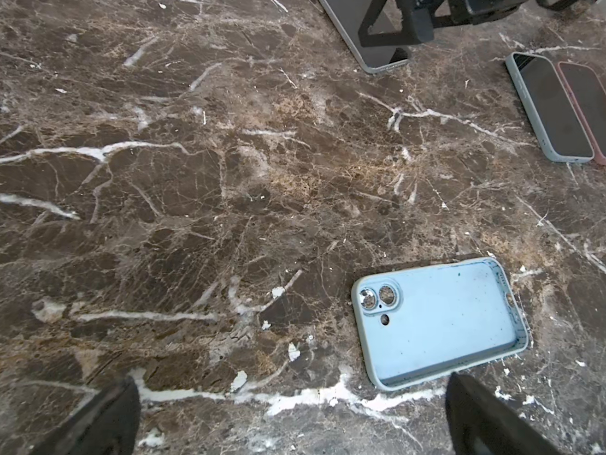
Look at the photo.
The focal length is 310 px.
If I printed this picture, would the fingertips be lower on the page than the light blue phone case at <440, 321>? Yes.
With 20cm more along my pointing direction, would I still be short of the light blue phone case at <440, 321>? No.
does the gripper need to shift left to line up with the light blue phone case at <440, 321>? No.
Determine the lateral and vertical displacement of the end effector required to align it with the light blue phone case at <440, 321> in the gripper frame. 12.1cm to the right, then 9.2cm down.
